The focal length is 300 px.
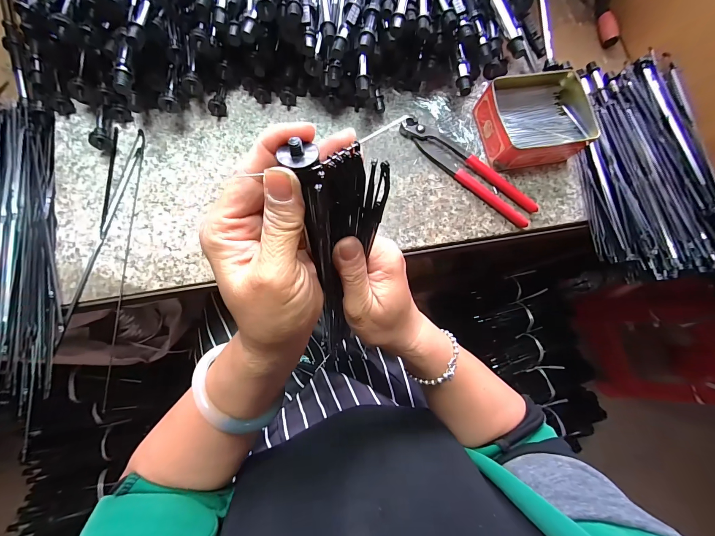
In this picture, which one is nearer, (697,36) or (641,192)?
(641,192)

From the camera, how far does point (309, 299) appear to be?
15.9 centimetres

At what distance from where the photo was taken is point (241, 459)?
0.258m

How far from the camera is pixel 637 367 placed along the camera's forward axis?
3.999ft

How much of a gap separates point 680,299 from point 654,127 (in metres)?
0.738

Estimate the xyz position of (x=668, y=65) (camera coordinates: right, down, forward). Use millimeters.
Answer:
(435, -283, 423)

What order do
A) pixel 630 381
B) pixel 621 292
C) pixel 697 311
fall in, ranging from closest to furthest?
pixel 697 311 → pixel 621 292 → pixel 630 381

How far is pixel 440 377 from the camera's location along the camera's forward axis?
26.0 centimetres

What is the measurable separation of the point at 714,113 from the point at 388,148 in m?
0.467

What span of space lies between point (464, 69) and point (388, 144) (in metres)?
0.111

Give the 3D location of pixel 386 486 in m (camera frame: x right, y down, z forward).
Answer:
(0.022, 0.165, 0.227)

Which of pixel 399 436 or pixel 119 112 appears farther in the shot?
pixel 119 112

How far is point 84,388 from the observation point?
28.96 inches

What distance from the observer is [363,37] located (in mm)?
292

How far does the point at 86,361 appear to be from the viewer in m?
0.675

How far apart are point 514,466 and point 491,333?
0.714m

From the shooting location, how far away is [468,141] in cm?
39.4

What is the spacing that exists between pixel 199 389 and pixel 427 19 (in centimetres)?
39.6

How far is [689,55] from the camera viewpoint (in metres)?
0.437

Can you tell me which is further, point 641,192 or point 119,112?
point 641,192

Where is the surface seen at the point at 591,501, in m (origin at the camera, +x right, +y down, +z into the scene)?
(0.170, 0.169, 0.218)

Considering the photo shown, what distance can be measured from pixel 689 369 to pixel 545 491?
117.3cm

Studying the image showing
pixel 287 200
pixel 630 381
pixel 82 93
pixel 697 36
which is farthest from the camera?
pixel 630 381
